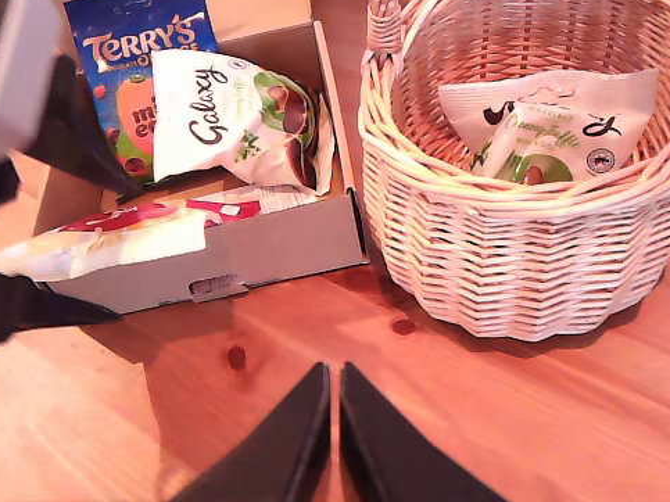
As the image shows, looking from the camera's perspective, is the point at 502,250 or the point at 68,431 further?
the point at 68,431

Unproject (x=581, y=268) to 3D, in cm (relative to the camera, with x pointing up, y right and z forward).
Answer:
(-0.8, 11.4, 29.2)

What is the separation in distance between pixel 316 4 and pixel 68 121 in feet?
1.263

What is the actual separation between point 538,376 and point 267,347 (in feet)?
0.506

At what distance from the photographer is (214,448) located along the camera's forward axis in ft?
1.111

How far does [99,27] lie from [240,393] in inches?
12.20

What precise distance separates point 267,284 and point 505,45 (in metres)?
0.225

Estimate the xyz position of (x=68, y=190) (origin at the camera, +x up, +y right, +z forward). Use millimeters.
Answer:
(40, -176, 413)

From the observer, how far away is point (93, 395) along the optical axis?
37.1 centimetres

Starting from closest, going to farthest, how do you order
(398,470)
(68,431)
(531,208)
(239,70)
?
(398,470), (531,208), (68,431), (239,70)

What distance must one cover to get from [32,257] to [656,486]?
325mm

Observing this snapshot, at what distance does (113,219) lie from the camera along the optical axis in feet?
1.161

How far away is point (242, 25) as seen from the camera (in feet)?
1.656

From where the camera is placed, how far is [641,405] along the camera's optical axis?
321 millimetres

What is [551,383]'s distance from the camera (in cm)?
33.5

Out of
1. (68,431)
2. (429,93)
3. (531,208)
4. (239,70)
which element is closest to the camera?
(531,208)

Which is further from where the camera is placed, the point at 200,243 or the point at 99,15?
the point at 99,15

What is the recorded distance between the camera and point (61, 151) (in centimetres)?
33.0

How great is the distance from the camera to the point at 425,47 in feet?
1.237

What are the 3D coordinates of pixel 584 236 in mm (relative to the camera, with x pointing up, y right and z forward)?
(6, 109, 277)

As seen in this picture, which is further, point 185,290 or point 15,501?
point 185,290

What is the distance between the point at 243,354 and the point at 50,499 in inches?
4.98

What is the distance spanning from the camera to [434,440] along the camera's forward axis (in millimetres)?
324
